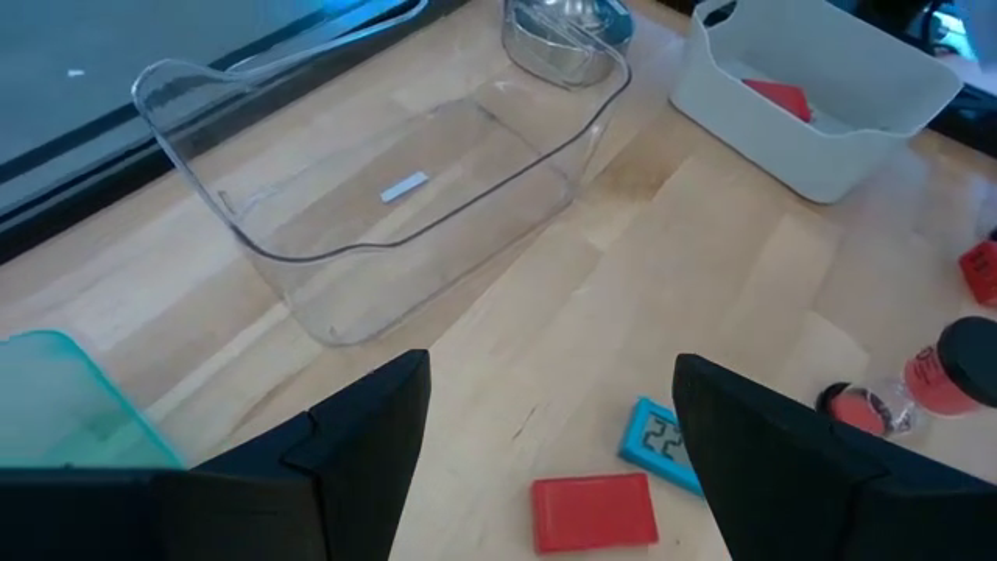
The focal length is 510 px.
### What's the approach-axis offset to the red block at (592,511) from the fingertips, in millimeters? Just the number.
106

### Before approaching the red block at (592,511), how far must I move horizontally and vertically to be lined up, in millimeters? Just the number. Use signs: + is right and down.
(+35, +141)

